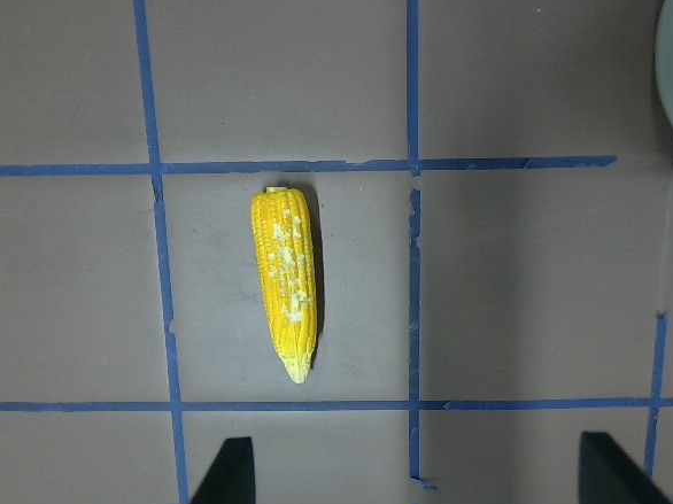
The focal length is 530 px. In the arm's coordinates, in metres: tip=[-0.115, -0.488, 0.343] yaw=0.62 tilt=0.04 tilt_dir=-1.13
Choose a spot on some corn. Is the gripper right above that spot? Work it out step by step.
Corn: pixel (279, 214)
Spot straight below the gripper: (388, 263)
Error right in the picture ≈ -0.092 m
Error up in the picture ≈ 0.051 m
Picture right, in the arm's axes = (cos(yaw), sin(yaw)) = (cos(0.62), sin(0.62)) = (0.814, 0.581)
Picture up, in the arm's axes = (-sin(yaw), cos(yaw)) = (-0.581, 0.814)
Move = error right · picture right + error up · picture up = -0.092 · (0.814, 0.581) + 0.051 · (-0.581, 0.814) = (-0.105, -0.012) m
New position = tip + move = (-0.115, -0.488) + (-0.105, -0.012) = (-0.220, -0.500) m
Length of the move = √((-0.105)² + (-0.012)²) = 0.106 m
Lined up (within 0.02 m)? 0.106 ≥ 0.02, so no
